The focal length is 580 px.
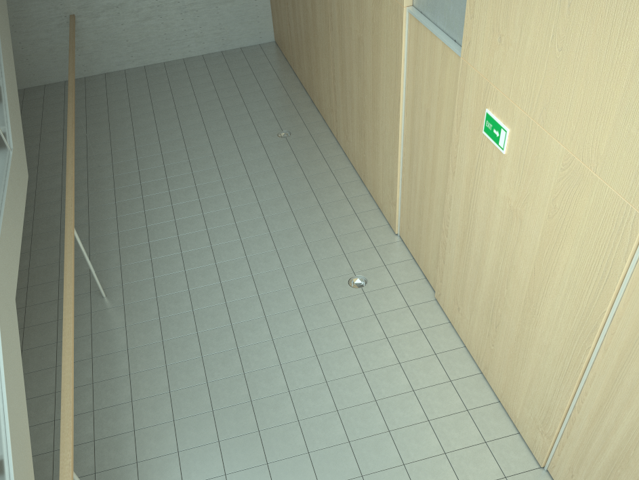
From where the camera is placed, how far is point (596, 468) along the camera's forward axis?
325 centimetres

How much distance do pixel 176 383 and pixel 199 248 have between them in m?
1.92

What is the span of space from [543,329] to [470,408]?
105cm

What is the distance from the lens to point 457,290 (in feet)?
16.0

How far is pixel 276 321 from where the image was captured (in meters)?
5.34

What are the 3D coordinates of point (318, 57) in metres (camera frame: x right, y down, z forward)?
(-0.01, -2.17, 8.16)

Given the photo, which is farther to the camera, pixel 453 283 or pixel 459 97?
pixel 453 283

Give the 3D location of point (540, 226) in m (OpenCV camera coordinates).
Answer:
(1.29, -0.07, 3.54)

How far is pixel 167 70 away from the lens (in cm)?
1038

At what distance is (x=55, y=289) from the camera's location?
5.98 metres

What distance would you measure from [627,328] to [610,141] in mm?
887

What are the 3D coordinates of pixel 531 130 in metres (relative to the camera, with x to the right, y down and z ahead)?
(1.18, -0.58, 3.53)

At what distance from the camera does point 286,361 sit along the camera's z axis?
4.91 meters

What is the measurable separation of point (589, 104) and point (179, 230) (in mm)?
4648

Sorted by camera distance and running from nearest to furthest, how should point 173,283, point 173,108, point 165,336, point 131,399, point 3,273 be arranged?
point 3,273
point 131,399
point 165,336
point 173,283
point 173,108

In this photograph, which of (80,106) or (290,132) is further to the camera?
(80,106)

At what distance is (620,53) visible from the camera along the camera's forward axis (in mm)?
2791

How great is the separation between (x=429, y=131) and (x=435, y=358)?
181cm

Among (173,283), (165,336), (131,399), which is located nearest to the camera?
(131,399)

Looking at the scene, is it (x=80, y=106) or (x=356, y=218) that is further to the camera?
(x=80, y=106)

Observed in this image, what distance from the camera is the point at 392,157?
5.99 meters

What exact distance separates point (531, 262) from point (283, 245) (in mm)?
3106

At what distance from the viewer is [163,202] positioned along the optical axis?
7.17 m
